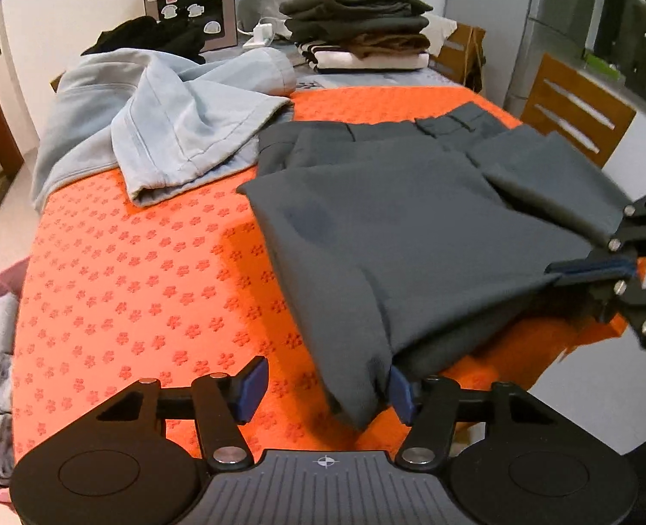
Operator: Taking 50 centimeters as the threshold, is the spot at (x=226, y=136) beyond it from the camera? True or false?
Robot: false
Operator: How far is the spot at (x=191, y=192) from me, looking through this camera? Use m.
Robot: about 0.311 meters
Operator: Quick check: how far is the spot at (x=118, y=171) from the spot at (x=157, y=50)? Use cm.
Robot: about 25.0 centimeters
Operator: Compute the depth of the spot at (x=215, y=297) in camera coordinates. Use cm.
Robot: about 22.9 centimeters
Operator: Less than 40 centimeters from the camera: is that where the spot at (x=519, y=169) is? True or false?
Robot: true
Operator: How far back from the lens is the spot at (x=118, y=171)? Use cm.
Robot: about 34.9 centimeters
